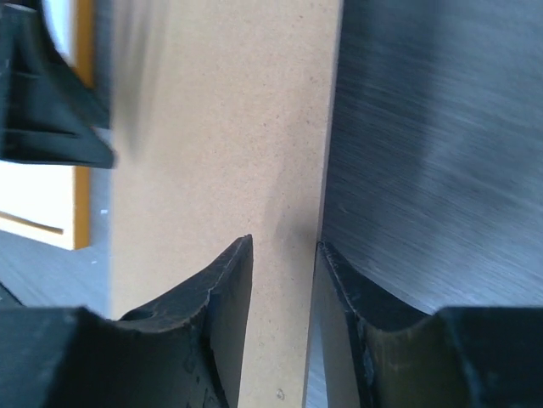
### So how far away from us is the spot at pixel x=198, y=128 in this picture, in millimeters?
302

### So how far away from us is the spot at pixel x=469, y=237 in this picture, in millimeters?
237

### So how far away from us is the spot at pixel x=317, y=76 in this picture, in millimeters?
245

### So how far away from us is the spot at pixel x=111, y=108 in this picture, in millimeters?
375

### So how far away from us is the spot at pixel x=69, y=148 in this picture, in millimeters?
291

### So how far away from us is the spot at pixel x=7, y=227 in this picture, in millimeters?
470

